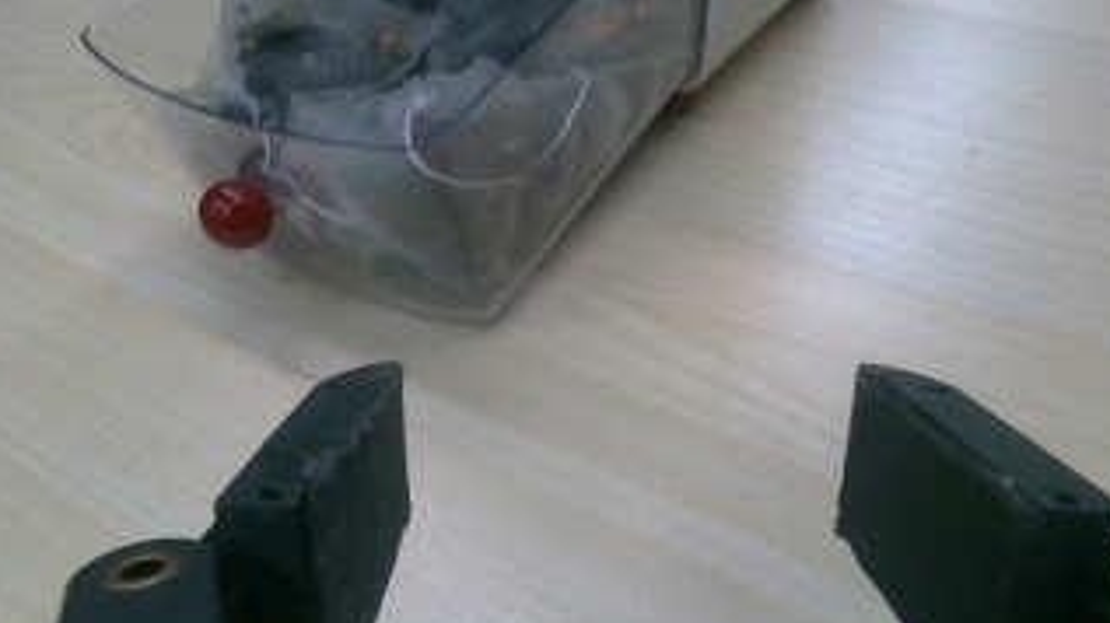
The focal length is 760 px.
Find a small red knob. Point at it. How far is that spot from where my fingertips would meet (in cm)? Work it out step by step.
Where the fingertips would meet: at (615, 404), depth ≈ 11.2 cm
Small red knob: at (232, 211), depth ≈ 18.4 cm
Forward = object depth - fingertip depth = 18.4 - 11.2 = 7.2 cm
Right of the fingertips ≈ -8.7 cm
Down from the fingertips ≈ -4.3 cm
Distance = sqrt(forward^2 + right^2 + down^2) = sqrt(7.2^2 + (-8.7)^2 + (-4.3)^2) = 12.1 cm
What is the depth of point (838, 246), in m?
0.219
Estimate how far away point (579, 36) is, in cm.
18.1
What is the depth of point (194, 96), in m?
0.214
